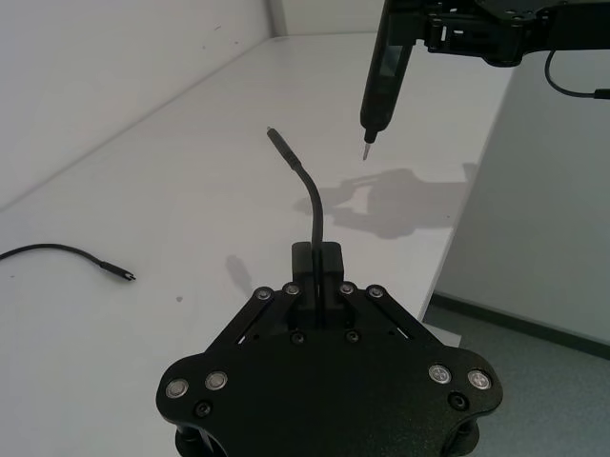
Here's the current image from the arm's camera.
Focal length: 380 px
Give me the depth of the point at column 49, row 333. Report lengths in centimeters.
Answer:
29.4 centimeters
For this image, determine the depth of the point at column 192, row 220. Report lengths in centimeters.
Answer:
37.0 centimeters
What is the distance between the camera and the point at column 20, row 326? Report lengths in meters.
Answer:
0.307 meters
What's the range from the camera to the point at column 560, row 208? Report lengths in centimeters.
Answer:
70.0 centimeters
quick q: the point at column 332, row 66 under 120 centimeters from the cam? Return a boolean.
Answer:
True
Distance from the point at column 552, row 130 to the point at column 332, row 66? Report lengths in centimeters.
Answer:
39.1 centimeters
